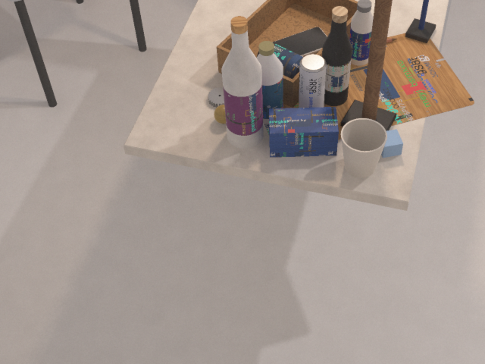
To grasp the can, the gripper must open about 0.05 metres.
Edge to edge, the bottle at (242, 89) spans 0.07 metres.
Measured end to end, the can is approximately 0.11 metres.
